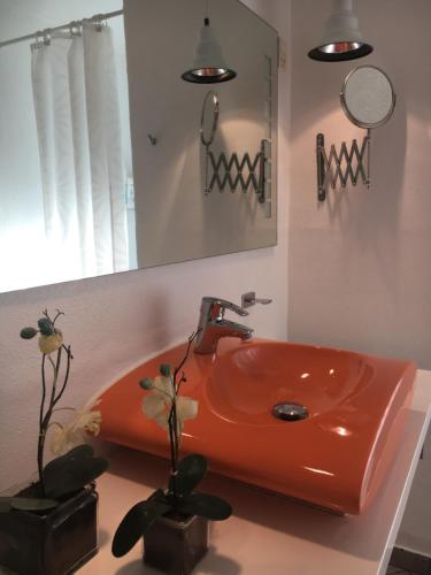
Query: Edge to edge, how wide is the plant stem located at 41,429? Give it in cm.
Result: 0.5 centimetres
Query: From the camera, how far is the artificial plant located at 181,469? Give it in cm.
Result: 101.8 centimetres
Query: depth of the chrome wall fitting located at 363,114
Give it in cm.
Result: 185.7 centimetres
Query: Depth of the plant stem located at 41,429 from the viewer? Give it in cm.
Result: 98.7 centimetres
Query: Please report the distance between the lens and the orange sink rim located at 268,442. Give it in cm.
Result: 110.0 centimetres
